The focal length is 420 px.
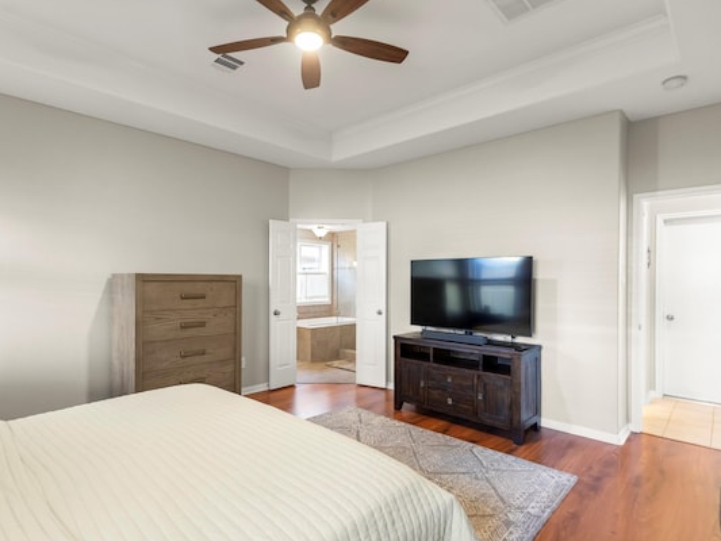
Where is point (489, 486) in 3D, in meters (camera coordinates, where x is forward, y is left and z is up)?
(2.63, -0.78, -1.32)

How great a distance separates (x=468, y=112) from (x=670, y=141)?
1.58 m

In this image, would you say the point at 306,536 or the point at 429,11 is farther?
the point at 429,11

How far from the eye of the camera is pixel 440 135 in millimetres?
3913

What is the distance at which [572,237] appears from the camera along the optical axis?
3.60m

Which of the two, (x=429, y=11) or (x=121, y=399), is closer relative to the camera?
(x=121, y=399)

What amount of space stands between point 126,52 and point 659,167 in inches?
164

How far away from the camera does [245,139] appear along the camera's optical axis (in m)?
3.93

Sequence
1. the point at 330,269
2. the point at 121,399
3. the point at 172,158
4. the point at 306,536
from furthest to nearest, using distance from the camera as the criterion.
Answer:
1. the point at 330,269
2. the point at 172,158
3. the point at 121,399
4. the point at 306,536

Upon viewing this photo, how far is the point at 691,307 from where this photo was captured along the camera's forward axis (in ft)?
14.9

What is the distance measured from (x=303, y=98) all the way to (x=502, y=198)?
2.04 m

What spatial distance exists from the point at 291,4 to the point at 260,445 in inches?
95.0

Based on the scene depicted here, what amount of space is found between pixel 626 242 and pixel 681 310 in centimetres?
165

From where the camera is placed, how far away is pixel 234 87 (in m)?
3.44

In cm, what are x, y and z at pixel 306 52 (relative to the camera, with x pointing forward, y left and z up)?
(241, 32, 126)

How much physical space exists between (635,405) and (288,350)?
3361 millimetres

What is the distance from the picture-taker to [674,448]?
3318 millimetres

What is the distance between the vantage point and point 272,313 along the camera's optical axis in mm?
4727

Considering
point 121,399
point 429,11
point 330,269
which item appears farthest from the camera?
point 330,269

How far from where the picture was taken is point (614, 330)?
340cm

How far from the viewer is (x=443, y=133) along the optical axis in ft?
12.6

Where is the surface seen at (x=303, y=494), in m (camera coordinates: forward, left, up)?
(1.18, 0.16, -0.63)

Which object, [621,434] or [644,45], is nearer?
[644,45]
